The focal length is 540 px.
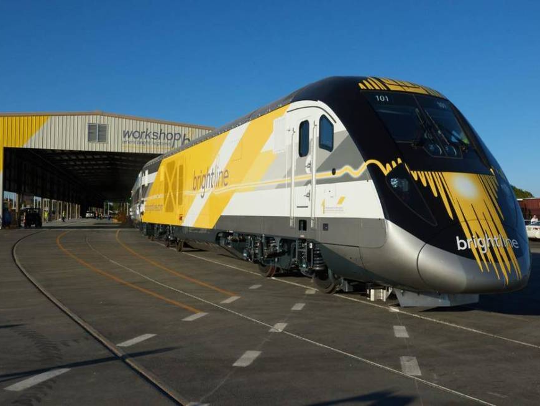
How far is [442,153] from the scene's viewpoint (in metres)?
8.12

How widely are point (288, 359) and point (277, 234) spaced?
465 centimetres

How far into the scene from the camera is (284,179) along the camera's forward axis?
1033cm

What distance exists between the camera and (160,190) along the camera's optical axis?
71.7 feet

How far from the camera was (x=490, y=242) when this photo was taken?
7361mm

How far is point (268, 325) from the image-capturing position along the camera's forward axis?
779cm

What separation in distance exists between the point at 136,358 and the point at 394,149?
4.61 meters

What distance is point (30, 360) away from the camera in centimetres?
593

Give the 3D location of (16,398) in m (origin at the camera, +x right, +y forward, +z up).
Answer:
(-2.24, 4.76, -1.73)

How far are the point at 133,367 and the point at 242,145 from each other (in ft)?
25.3

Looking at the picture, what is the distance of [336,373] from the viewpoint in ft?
18.1

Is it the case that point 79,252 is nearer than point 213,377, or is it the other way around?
point 213,377

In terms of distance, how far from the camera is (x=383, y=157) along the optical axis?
7.94 meters

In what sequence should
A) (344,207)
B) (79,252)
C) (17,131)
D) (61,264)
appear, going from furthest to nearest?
(17,131)
(79,252)
(61,264)
(344,207)

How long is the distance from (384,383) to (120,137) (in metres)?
36.3

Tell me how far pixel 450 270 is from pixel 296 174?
3.63 meters

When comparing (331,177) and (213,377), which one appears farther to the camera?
(331,177)

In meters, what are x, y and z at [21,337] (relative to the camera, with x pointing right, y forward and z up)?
(-3.23, 6.99, -1.74)

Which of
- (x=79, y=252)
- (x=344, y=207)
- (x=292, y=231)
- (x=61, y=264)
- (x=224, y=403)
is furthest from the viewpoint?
(x=79, y=252)

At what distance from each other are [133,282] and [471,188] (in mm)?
7766

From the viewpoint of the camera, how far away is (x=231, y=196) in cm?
1302

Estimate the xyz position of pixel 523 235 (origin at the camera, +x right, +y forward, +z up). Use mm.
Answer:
(3687, 7826, -474)

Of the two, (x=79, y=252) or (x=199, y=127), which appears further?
(x=199, y=127)
